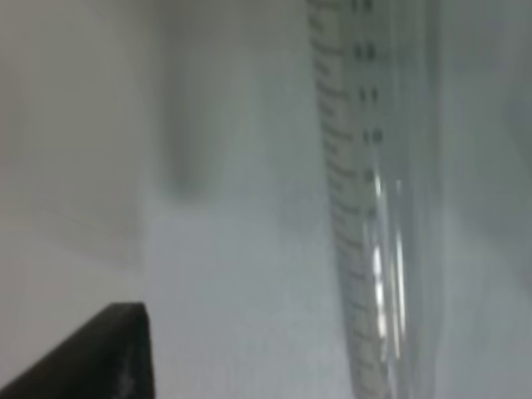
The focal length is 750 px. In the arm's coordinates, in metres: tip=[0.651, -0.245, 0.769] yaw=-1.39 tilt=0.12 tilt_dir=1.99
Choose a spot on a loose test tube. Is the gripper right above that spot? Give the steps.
Loose test tube: pixel (368, 211)
Spot straight below the gripper: (374, 284)
Offset right in the image: about -0.001 m
Offset up in the image: about 0.014 m
Image right, in the arm's axes = (cos(yaw), sin(yaw)) = (cos(-1.39), sin(-1.39)) = (0.180, -0.984)
Image up, in the arm's axes = (-sin(yaw), cos(yaw)) = (0.984, 0.180)
Move = offset right * image right + offset up * image up = -0.001 * (0.180, -0.984) + 0.014 * (0.984, 0.180) = (0.014, 0.004) m
Target = tip + move = (0.651, -0.245) + (0.014, 0.004) = (0.665, -0.241) m
Length of the move = sqrt(0.014^2 + 0.004^2) = 0.015 m
Lined up (within 0.02 m)? 0.015 < 0.02, so yes
